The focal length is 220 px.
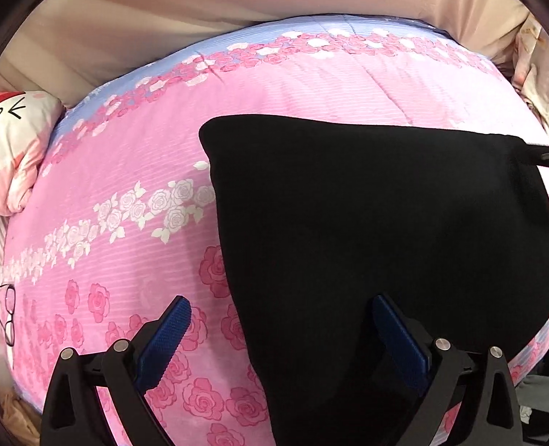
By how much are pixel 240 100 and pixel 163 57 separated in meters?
0.34

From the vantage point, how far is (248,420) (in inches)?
4.23

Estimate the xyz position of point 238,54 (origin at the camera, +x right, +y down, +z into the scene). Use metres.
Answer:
(-0.061, -0.278, 0.289)

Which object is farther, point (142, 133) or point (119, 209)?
point (142, 133)

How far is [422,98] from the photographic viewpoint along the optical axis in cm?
20.6

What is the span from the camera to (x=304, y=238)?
0.11 metres

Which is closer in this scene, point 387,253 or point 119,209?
point 387,253

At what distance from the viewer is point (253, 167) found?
12.7 centimetres

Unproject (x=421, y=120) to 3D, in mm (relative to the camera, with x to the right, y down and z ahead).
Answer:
(161, -116, 190)

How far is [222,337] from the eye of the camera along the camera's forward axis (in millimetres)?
135

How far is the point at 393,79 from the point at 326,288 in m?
0.29

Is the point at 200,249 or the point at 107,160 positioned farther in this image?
the point at 107,160

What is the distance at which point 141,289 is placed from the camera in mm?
154

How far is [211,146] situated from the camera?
0.14 metres

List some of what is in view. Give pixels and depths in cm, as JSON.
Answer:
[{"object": "pink quilt", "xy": [134, 195], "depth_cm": 19.5}]

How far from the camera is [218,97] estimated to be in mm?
238

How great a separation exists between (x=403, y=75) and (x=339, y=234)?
28.8 cm

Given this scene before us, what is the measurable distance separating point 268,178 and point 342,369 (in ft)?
0.36
